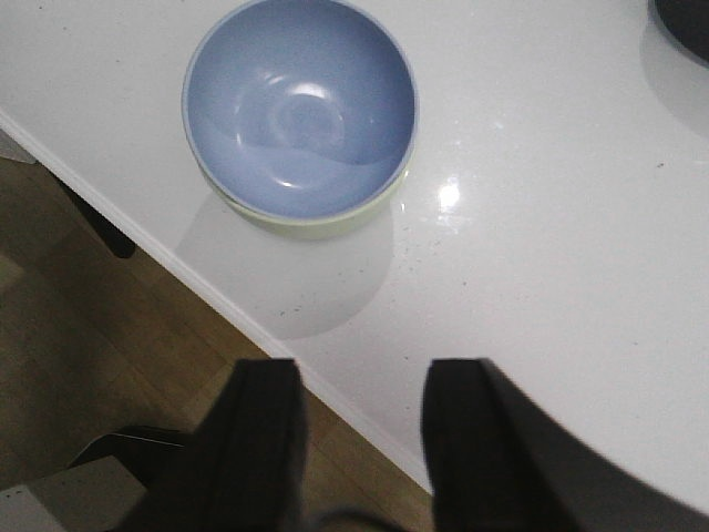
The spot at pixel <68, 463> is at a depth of 100 centimetres.
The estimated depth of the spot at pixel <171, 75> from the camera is 42 centimetres.
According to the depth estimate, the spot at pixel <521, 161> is 39 centimetres from the camera.
